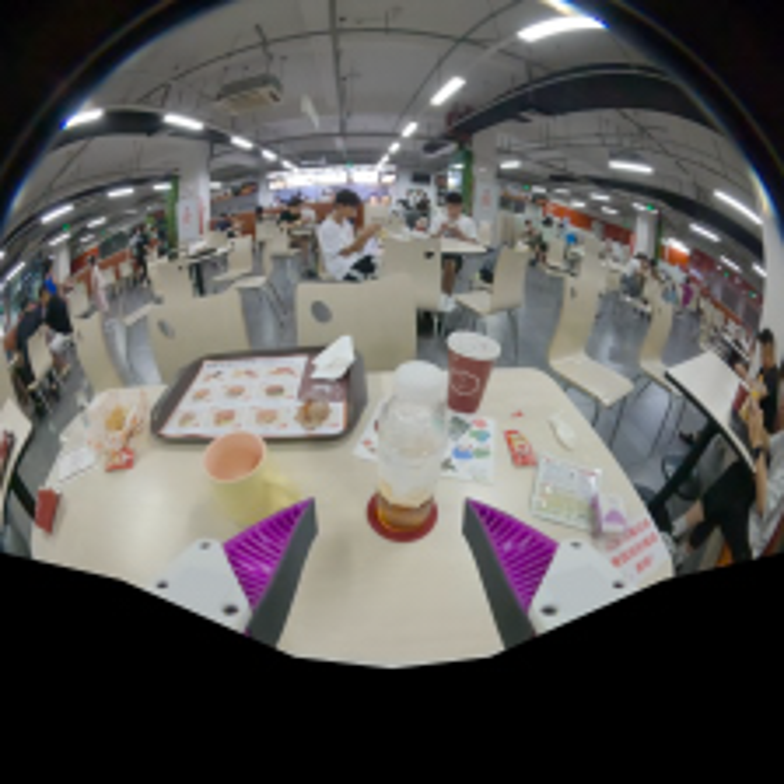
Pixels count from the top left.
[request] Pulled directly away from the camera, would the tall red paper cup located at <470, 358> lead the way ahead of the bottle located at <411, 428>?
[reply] Yes.
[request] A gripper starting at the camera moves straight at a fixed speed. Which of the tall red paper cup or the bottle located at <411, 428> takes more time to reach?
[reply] The tall red paper cup.
